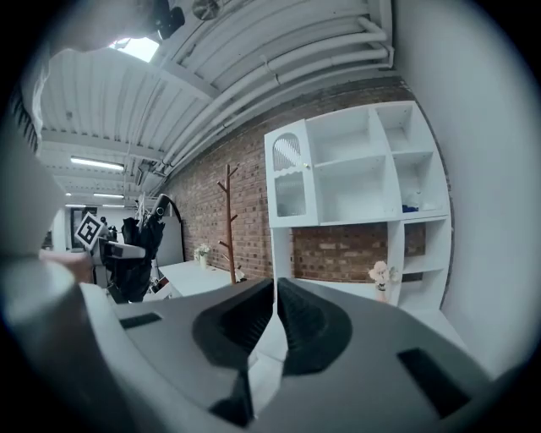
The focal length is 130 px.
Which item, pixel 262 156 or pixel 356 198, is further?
pixel 262 156

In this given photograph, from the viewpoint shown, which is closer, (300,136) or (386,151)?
(386,151)

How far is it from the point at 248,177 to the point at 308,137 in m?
0.80

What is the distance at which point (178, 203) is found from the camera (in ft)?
7.35

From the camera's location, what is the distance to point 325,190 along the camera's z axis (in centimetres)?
84.7

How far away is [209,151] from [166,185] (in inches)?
89.37

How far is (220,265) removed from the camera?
1.51 metres

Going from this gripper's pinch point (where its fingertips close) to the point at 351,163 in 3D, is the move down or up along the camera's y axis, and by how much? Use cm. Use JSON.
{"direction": "up", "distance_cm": 33.1}

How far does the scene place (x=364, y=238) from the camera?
0.78m

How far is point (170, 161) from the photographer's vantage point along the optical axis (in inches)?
77.66

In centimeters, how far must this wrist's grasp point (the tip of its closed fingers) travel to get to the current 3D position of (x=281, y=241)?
77.4

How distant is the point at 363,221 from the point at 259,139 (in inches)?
49.17

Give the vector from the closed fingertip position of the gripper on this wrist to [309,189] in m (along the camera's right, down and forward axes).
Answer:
(0.189, -0.194, 0.551)

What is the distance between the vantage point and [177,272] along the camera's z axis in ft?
4.22

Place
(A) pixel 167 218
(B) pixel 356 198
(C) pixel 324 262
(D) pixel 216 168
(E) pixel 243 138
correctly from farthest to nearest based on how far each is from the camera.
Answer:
(A) pixel 167 218 > (D) pixel 216 168 > (E) pixel 243 138 > (C) pixel 324 262 > (B) pixel 356 198

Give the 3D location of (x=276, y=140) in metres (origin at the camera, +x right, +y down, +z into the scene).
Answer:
(0.009, -0.491, 0.770)

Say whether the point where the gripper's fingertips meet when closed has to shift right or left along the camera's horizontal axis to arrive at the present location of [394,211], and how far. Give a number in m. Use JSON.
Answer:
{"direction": "right", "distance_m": 0.585}

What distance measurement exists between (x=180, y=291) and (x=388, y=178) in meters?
1.68

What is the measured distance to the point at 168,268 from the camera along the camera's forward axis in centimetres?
139.2

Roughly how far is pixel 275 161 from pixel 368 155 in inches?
20.75

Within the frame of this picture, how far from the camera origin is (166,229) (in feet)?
5.80

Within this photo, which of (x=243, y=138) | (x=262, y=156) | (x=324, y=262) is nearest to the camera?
(x=324, y=262)

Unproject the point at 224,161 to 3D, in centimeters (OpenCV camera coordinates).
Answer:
(-66.1, -69.5, 152.1)

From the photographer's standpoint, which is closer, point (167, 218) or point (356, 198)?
point (356, 198)

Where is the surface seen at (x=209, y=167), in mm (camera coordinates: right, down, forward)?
(-978, -717, 1699)

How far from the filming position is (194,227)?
6.064ft

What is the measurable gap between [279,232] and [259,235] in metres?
0.40
